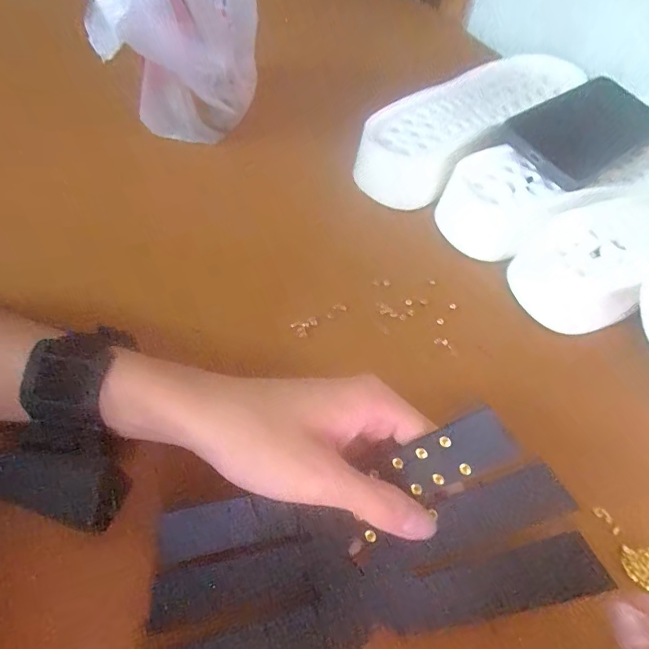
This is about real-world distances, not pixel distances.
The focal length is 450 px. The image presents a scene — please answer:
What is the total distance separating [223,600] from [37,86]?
16.51 inches

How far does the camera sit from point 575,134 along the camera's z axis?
385 mm

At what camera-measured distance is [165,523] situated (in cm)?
23.2

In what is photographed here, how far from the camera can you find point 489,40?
1.781 feet

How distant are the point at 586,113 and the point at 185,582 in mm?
462

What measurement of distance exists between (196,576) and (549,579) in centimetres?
17.0

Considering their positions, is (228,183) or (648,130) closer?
(648,130)

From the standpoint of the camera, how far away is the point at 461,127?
364 mm

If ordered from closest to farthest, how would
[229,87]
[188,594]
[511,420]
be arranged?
[188,594] < [511,420] < [229,87]

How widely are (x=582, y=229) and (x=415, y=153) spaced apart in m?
0.133

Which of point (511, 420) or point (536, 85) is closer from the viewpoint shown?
point (511, 420)

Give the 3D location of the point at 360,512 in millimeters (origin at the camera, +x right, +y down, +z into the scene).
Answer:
(16, 81, 194)

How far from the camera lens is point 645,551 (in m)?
0.241

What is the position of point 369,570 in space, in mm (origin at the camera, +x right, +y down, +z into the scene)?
(21, 117, 213)

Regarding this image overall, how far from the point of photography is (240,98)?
40.0 cm

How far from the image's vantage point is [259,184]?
20.10 inches

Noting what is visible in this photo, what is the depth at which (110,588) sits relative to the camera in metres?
0.221

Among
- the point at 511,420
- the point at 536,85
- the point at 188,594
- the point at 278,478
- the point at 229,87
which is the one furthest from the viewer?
the point at 536,85

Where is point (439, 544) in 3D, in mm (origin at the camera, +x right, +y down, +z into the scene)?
(55, 105, 213)

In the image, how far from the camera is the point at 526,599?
20.7cm

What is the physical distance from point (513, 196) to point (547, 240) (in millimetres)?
43

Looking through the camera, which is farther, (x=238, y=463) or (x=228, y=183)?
(x=228, y=183)

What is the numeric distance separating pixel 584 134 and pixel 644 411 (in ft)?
0.786
